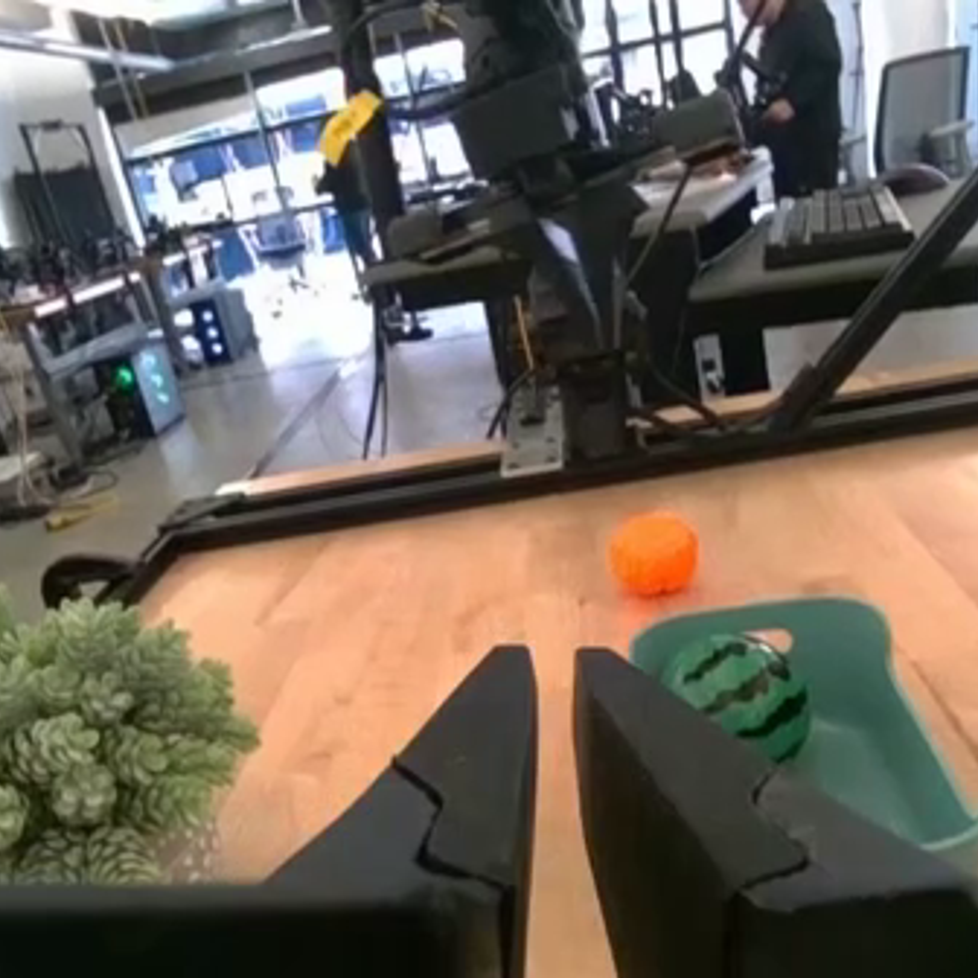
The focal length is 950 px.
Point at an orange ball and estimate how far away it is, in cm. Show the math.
Location: (656, 542)
Edge pixels: (609, 554), (697, 554)
Size in the image = 697 - 609 = 88 px
Real size ≈ 4.9 cm
Depth = focal length · real size / size in the image = 950 · 4.9 / 88 = 52.9 cm
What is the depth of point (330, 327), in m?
5.301
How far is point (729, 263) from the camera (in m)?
1.118
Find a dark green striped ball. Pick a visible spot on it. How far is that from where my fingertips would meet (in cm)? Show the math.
Where the fingertips would meet: pixel (560, 698), depth ≈ 11.0 cm
Dark green striped ball: pixel (734, 679), depth ≈ 34.8 cm
Forward = object depth - fingertip depth = 34.8 - 11.0 = 23.8 cm
Right of the fingertips ≈ 8.6 cm
Down from the fingertips ≈ 3.5 cm
Straight-line distance = √(forward² + right² + down²) = √(23.8² + 8.6² + 3.5²) = 25.5 cm
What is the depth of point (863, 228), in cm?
100.3
